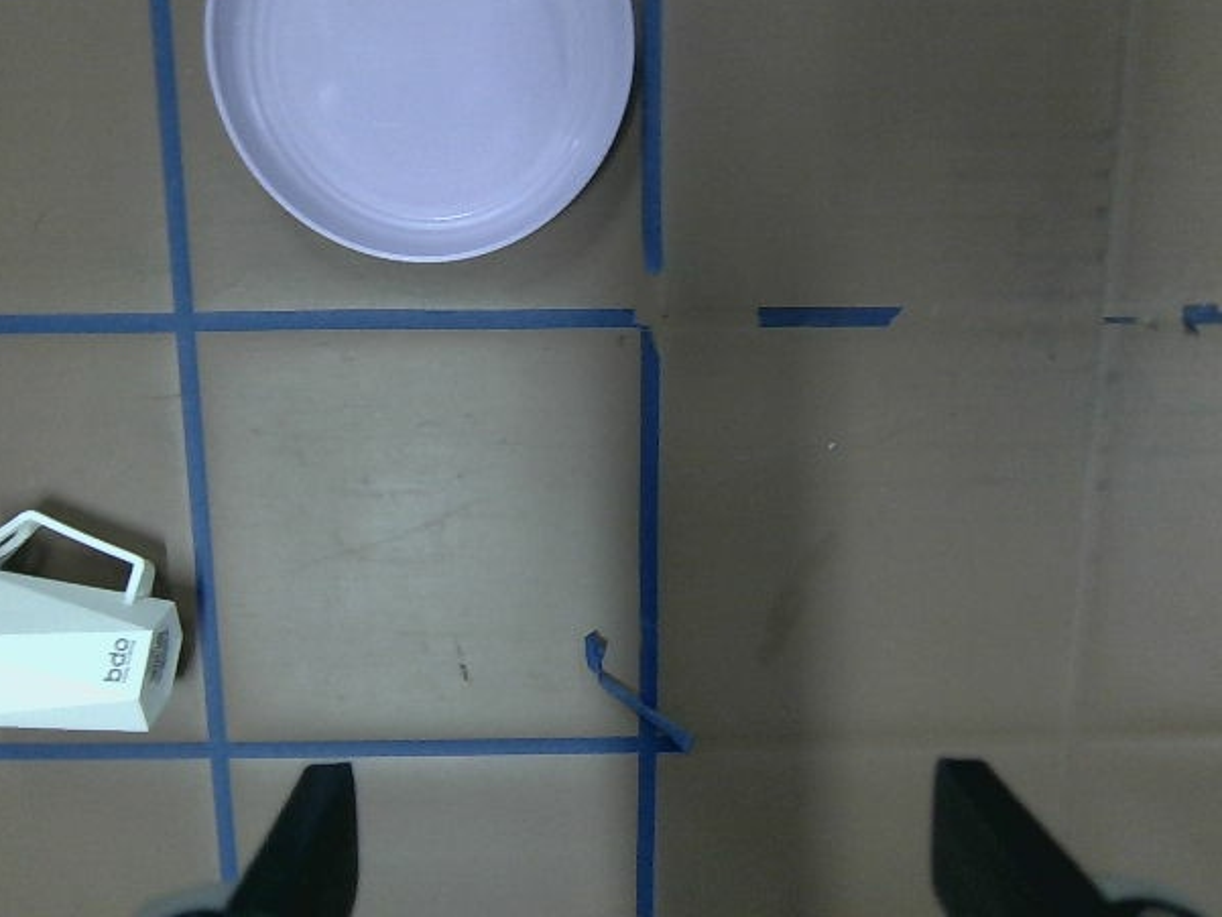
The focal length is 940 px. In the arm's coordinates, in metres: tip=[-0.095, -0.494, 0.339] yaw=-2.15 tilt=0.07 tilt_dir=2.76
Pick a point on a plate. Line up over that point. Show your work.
Plate: pixel (419, 94)
Spot straight below the gripper: (591, 428)
Gap right in the picture ≈ -0.084 m
Gap up in the picture ≈ 0.169 m
Picture right, in the arm's axes = (cos(yaw), sin(yaw)) = (cos(-2.15), sin(-2.15)) = (-0.547, -0.837)
Picture up, in the arm's axes = (-sin(yaw), cos(yaw)) = (0.837, -0.547)
Move = gap right × picture right + gap up × picture up = -0.084 × (-0.547, -0.837) + 0.169 × (0.837, -0.547) = (0.187, -0.022) m
New position = tip + move = (-0.095, -0.494) + (0.187, -0.022) = (0.092, -0.516) m
Length of the move = √(0.187² + (-0.022)²) = 0.188 m
Lined up before the move (within 0.02 m)? 0.188 ≥ 0.02, so no
